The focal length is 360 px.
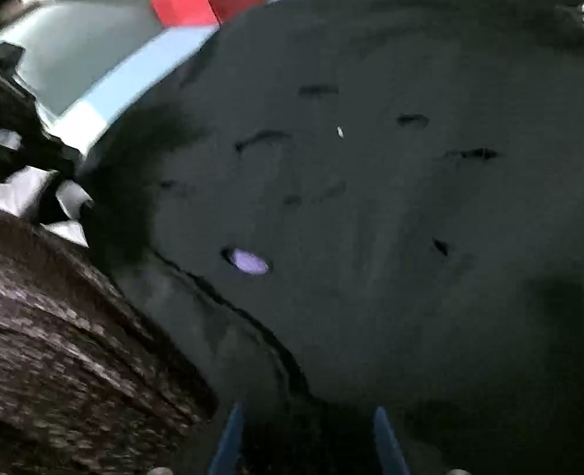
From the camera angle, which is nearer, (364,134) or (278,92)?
(364,134)

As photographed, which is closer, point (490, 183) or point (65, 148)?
point (490, 183)

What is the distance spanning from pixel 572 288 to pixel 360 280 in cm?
10.6

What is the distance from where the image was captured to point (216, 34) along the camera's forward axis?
0.401 metres

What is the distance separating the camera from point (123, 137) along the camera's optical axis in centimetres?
32.1

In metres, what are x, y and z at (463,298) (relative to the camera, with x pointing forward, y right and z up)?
(0.148, 0.077, -0.025)

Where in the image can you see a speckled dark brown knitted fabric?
(56, 350)

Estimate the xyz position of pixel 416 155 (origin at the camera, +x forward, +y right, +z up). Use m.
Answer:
(0.201, 0.071, 0.051)

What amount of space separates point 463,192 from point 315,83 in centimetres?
15.5

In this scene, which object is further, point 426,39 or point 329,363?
point 426,39

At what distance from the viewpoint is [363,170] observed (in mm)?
206

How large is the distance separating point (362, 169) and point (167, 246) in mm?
131

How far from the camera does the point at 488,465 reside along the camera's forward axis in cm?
10.7

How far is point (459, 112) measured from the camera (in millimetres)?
212

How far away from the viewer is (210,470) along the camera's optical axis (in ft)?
0.236

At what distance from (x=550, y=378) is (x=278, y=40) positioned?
36.9 cm

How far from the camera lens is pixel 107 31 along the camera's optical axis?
488 mm

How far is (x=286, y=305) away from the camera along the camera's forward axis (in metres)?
0.179
